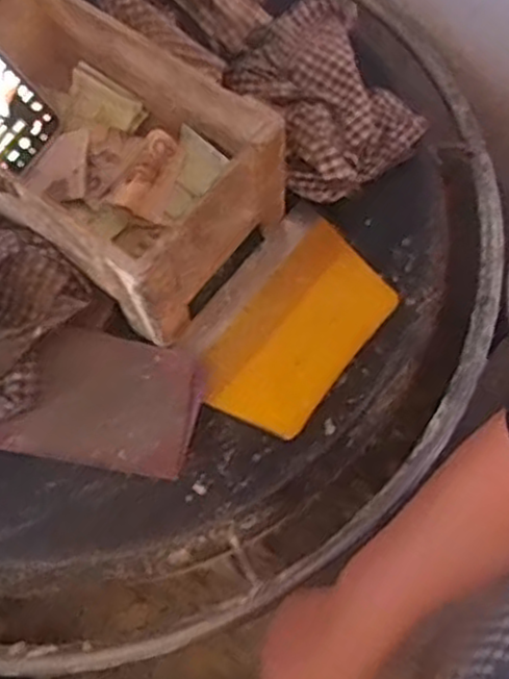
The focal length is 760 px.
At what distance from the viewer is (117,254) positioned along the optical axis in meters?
0.503

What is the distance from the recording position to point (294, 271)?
63.6 centimetres

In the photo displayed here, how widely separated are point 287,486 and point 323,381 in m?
0.085

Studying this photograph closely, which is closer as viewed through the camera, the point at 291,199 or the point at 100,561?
the point at 100,561

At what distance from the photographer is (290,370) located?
0.600 metres

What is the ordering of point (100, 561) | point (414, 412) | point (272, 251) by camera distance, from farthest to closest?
1. point (414, 412)
2. point (272, 251)
3. point (100, 561)

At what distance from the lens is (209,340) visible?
24.42 inches

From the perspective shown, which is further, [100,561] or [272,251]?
[272,251]

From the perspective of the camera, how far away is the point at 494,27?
762 mm

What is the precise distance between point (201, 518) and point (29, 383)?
6.46 inches

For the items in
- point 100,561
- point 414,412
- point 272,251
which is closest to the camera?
point 100,561

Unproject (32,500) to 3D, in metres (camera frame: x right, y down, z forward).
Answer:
(-0.165, 0.120, 0.591)

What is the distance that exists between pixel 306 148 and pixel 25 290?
0.802ft

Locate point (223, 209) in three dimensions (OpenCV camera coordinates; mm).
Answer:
(-22, -94, 551)

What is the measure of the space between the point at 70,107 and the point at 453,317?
805 millimetres

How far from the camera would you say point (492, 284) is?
67.3 centimetres

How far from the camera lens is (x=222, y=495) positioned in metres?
0.586

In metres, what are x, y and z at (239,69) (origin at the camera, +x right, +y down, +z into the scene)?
(-0.012, -0.239, 0.670)

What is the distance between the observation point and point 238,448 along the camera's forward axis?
598mm

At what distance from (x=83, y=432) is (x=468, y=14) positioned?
1.869ft

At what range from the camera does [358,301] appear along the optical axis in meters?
0.614

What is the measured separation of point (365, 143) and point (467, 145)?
152mm
